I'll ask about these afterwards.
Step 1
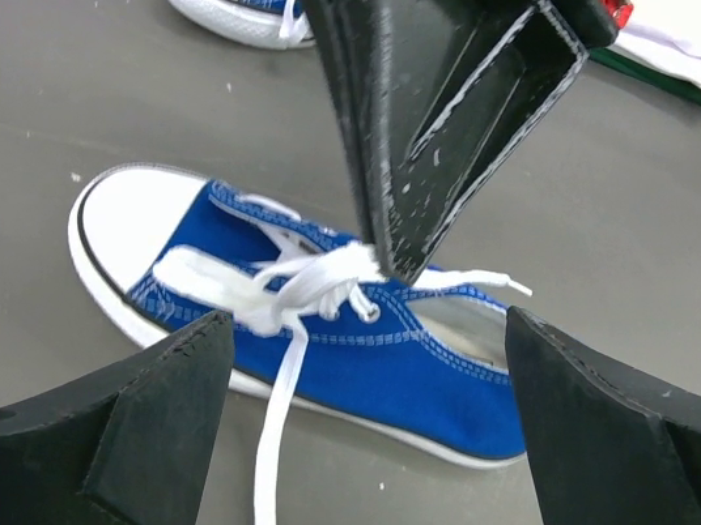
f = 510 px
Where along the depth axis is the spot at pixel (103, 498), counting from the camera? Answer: 8.0 cm
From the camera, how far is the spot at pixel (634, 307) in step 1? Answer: 31.6 cm
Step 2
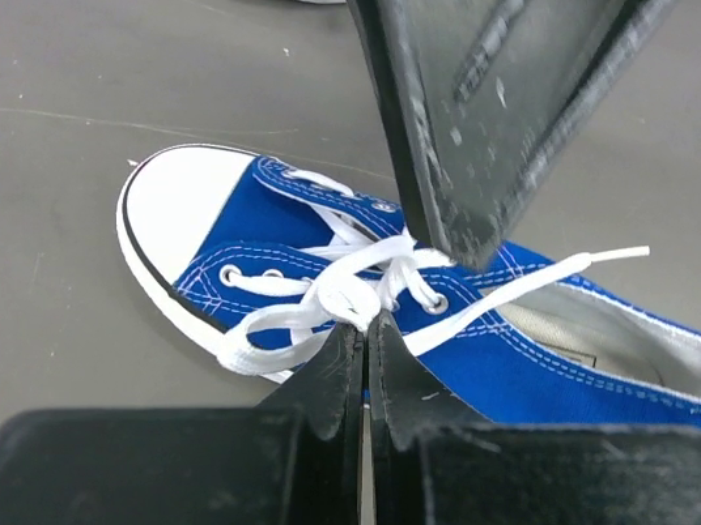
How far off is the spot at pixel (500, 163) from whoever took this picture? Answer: 10.4 cm
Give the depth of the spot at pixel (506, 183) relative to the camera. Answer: 10.5 cm
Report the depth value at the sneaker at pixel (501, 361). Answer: 19.4 cm
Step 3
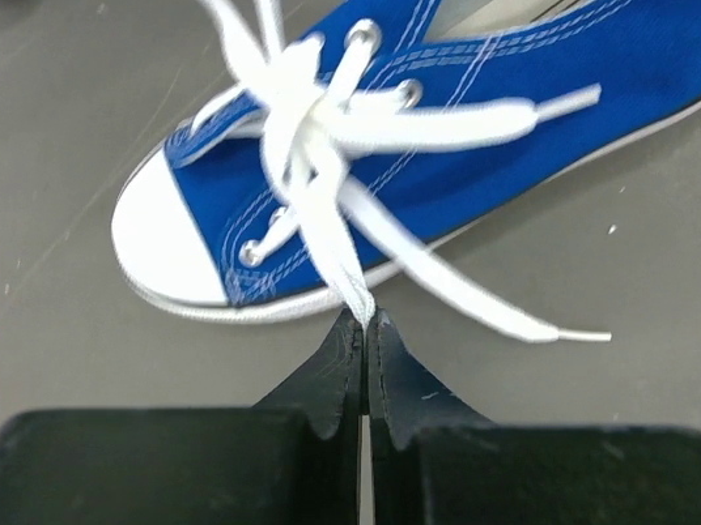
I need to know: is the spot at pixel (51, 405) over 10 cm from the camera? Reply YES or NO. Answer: YES
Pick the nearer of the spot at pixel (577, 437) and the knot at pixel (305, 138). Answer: the spot at pixel (577, 437)
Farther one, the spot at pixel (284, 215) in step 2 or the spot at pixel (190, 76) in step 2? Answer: the spot at pixel (190, 76) in step 2
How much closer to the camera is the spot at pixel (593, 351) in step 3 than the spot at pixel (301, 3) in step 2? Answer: 14.9 cm
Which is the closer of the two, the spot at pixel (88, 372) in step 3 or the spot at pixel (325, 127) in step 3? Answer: the spot at pixel (325, 127) in step 3
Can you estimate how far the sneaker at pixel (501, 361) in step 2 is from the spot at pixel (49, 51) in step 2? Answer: 32.7 cm
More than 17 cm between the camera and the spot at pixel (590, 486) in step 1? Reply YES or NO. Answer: NO
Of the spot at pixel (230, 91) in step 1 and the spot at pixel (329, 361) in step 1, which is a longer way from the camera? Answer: the spot at pixel (230, 91) in step 1
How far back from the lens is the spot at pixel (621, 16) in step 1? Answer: 12.8 cm
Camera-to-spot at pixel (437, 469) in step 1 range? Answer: 25.1 cm
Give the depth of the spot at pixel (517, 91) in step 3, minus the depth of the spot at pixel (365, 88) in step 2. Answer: -14.9 cm
